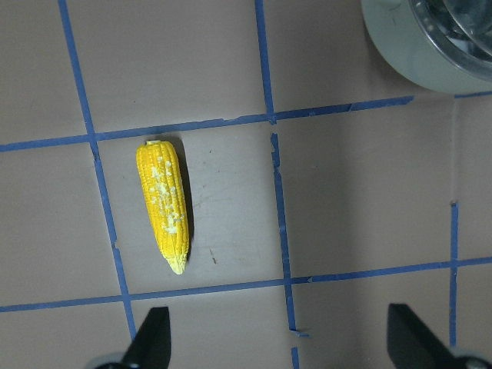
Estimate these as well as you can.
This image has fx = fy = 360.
the depth at the corn located at <157, 165>? Use inches. Return JSON.
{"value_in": 17.0}
Ignore everything else; how wide is the corn located at <157, 165>? Use inches. Return JSON.
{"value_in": 1.8}
What's the biggest dimension of the corn located at <157, 165>? Use inches. Return JSON.
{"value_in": 7.2}
